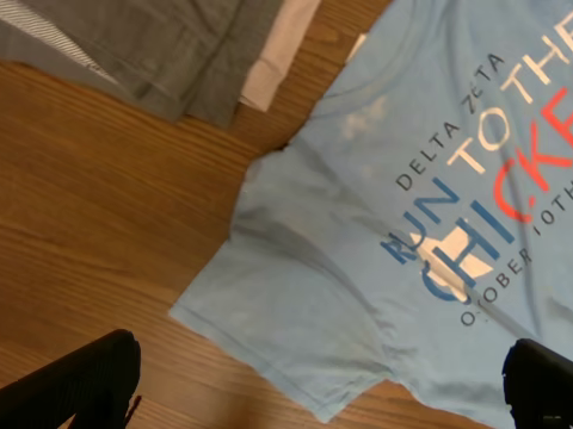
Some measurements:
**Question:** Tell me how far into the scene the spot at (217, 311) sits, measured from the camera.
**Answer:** 38.6 centimetres

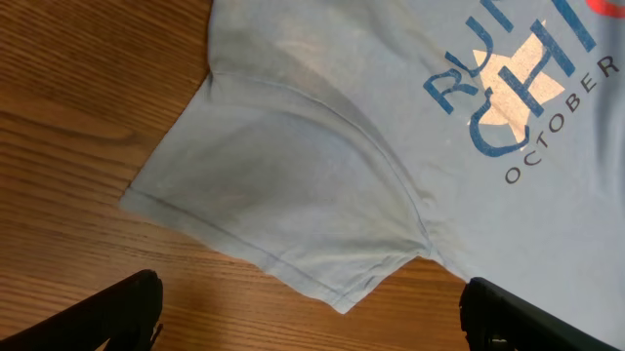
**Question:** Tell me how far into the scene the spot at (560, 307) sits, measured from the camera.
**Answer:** 33.8 centimetres

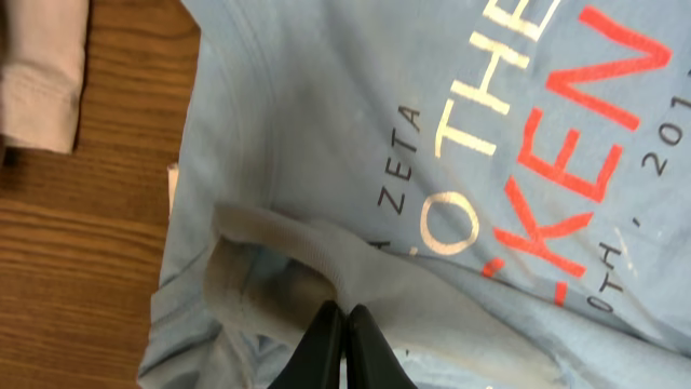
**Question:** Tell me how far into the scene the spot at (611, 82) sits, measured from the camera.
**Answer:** 17.6 centimetres

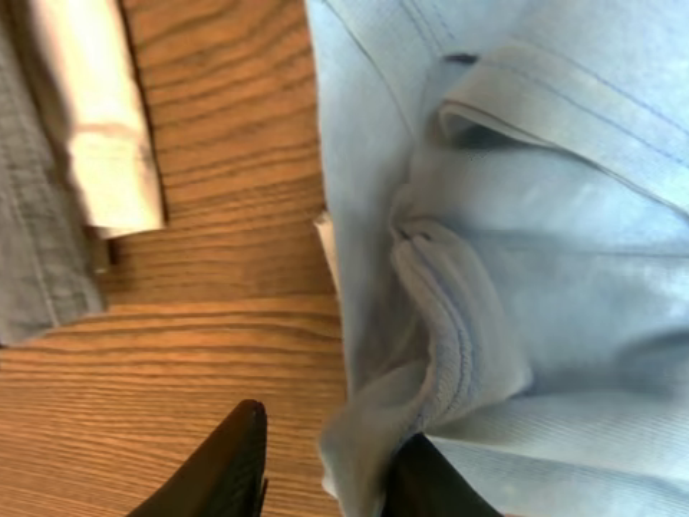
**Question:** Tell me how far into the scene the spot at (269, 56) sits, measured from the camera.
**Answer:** 14.6 centimetres

